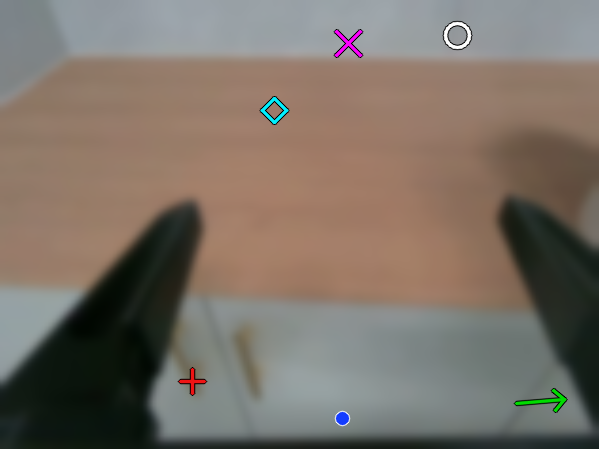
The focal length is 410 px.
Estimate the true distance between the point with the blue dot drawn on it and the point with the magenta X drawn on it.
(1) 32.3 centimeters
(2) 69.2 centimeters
(2)
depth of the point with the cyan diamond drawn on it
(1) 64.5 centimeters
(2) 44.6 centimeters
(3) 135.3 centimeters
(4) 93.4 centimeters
(1)
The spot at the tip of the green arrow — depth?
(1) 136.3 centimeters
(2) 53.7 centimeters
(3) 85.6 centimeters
(2)
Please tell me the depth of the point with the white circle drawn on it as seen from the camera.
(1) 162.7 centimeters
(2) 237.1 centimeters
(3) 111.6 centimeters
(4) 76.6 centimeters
(4)
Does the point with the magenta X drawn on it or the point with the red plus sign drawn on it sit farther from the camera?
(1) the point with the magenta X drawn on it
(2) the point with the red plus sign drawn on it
(1)
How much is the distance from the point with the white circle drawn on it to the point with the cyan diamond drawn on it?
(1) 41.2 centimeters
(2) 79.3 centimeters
(1)
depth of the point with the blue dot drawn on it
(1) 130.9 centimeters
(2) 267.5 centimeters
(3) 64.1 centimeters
(3)
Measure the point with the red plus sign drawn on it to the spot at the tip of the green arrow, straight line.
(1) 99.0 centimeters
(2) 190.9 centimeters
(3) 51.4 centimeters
(3)
